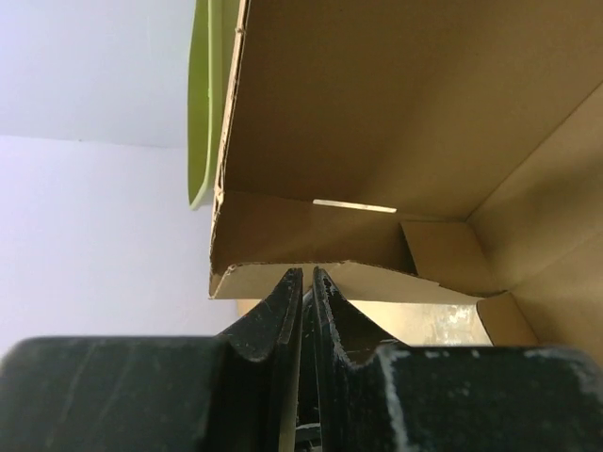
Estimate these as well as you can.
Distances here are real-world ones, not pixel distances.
Question: How far would I have to move to get from point <322, 53> to point <376, 219> in a straight line?
Answer: They're about 0.123 meters apart.

Question: Judging by depth only, is point <322, 53> nearer to the viewer than point <298, 190>? True or false?
Answer: True

Question: Tell me the distance between the camera and point <318, 168>.
Answer: Estimated at 0.210 meters.

Question: Range to point <101, 143>?
Answer: Roughly 0.825 meters from the viewpoint.

Question: Give me the range from the camera to point <376, 219>.
Answer: Estimated at 0.249 meters.

Question: the depth at point <316, 79>?
Answer: That's 0.162 meters.

Question: How far is it from point <298, 190> over to point <316, 79>?
Answer: ~0.077 meters

Question: Please compute the straight-line distance between point <448, 103> and point <318, 168>.
Answer: It's about 0.074 meters.

